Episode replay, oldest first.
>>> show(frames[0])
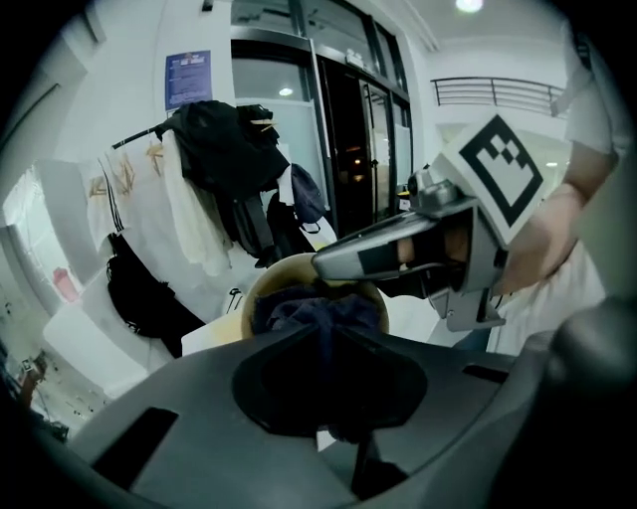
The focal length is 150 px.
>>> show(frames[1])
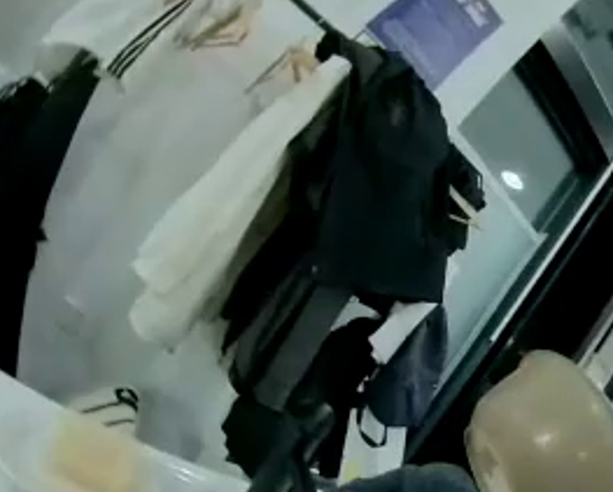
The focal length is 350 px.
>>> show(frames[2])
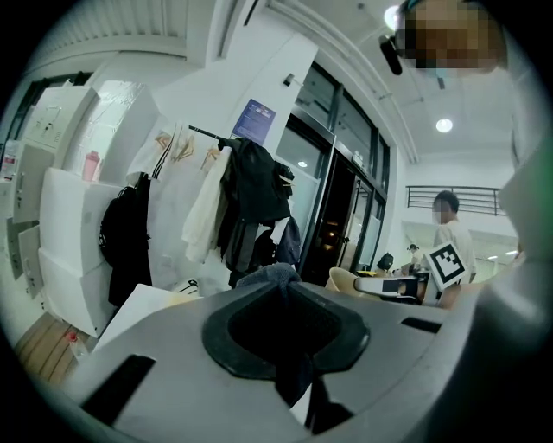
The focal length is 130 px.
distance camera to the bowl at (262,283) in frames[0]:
4.9 in
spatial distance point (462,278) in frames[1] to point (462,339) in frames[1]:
13.0 in
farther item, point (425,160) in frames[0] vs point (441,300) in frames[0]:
point (425,160) in frames[0]
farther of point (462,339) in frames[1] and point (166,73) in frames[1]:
point (462,339) in frames[1]
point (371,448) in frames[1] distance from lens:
33.7 in
